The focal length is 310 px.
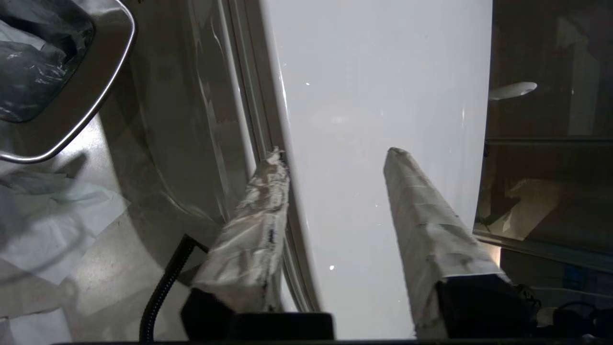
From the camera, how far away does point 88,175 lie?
1.878 feet

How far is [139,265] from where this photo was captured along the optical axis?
62.6 centimetres

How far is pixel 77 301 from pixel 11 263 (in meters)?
0.121

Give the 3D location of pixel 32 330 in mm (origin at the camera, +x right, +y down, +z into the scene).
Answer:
(-465, 263, 513)

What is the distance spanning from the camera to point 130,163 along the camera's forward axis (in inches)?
24.62

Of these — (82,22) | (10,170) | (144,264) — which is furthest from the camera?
(144,264)

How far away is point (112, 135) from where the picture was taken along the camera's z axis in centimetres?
60.3

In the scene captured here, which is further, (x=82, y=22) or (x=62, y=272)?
(x=62, y=272)

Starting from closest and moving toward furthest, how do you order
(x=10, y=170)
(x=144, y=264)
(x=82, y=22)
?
(x=82, y=22)
(x=10, y=170)
(x=144, y=264)

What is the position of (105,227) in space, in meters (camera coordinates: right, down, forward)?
(-0.388, 0.103, 0.582)

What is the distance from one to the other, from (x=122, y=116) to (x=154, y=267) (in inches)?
12.31

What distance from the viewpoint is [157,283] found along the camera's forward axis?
645mm

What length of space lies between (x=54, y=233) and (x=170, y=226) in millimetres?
197

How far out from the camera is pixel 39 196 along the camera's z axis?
0.510 meters

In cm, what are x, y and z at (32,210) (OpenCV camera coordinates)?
(-45.7, 6.3, 50.5)

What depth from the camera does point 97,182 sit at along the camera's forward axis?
22.92 inches

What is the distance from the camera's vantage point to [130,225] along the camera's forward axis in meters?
0.620

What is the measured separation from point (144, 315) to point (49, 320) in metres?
0.150

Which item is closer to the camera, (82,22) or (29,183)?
(82,22)

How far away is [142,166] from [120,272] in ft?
0.699

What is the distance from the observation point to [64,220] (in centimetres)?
53.5

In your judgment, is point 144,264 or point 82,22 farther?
point 144,264

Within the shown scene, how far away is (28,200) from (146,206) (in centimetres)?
18.8
